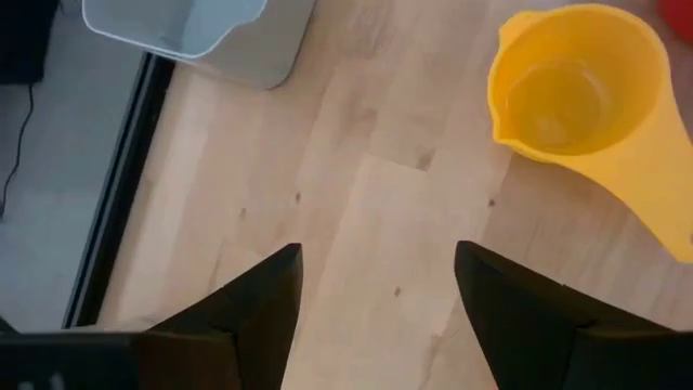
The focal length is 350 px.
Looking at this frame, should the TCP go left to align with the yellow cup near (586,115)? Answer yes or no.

No.

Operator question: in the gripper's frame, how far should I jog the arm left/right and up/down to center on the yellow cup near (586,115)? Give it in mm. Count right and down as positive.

127, -32

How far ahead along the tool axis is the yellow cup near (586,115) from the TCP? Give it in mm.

110

